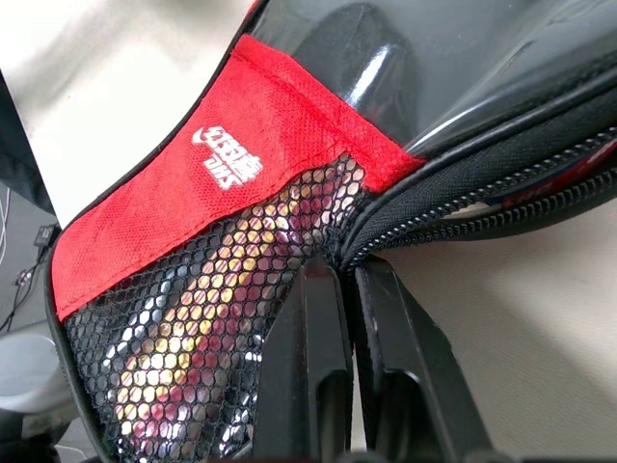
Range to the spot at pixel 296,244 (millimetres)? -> 97
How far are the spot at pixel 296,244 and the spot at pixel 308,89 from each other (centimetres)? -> 4.5
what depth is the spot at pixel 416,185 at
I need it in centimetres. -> 7.7
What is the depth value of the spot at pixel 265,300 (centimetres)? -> 9.8
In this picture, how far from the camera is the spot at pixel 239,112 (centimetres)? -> 12.2
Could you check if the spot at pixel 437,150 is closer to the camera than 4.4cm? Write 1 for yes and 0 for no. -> 0
